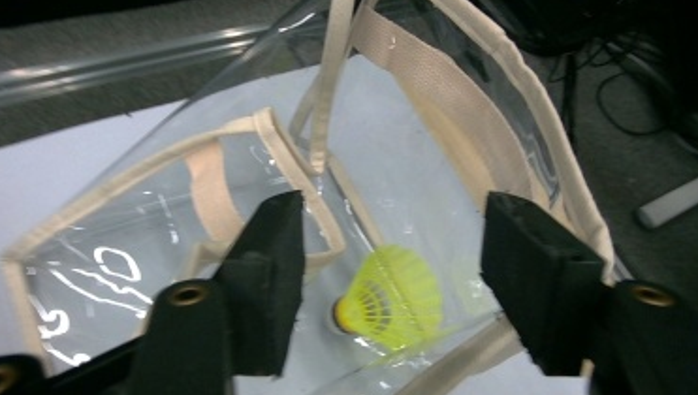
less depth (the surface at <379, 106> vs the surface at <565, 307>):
the surface at <565, 307>
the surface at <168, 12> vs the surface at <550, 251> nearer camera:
the surface at <550, 251>
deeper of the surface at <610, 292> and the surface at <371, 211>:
the surface at <371, 211>
